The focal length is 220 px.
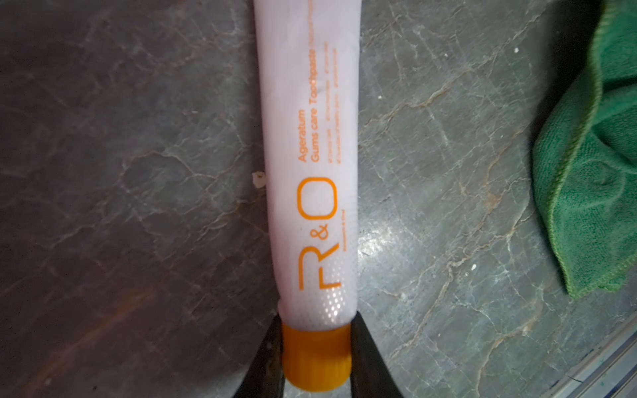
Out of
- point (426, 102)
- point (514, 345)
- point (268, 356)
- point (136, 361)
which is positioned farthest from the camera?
point (514, 345)

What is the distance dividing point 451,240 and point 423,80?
0.09m

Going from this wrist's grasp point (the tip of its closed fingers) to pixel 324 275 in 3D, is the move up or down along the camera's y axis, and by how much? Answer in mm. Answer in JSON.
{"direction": "up", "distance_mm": 24}

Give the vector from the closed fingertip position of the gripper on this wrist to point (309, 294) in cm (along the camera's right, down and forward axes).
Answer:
(-0.3, -1.8, -1.6)

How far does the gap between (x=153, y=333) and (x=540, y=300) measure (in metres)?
0.23

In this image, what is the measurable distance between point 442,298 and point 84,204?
177 millimetres

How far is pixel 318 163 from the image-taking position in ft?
0.26

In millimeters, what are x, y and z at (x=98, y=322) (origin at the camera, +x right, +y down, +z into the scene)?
(-86, 46, 87)

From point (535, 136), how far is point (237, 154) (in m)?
0.18

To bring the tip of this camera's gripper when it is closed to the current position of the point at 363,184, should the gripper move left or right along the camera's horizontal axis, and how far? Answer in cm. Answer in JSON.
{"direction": "right", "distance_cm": 2.4}

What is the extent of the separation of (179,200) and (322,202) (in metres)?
0.06

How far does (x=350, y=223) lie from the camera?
8.5cm

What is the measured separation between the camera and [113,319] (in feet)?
0.29

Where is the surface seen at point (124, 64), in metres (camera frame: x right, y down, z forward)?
(-0.073, -0.047, 0.084)

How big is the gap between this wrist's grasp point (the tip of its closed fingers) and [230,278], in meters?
0.04

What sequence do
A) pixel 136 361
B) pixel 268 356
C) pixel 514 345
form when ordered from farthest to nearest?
pixel 514 345
pixel 136 361
pixel 268 356

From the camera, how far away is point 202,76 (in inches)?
3.59

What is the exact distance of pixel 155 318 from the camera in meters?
0.09

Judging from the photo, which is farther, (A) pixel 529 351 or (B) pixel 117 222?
(A) pixel 529 351

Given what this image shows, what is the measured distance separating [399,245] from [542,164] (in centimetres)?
10.6

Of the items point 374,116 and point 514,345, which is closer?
point 374,116

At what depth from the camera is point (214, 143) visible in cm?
9.4

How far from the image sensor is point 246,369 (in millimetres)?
104

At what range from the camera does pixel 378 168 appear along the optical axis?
0.380 ft

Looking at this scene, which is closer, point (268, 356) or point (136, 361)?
point (268, 356)

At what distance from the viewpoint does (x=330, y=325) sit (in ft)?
0.26

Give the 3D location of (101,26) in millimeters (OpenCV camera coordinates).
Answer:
(-79, -59, 81)
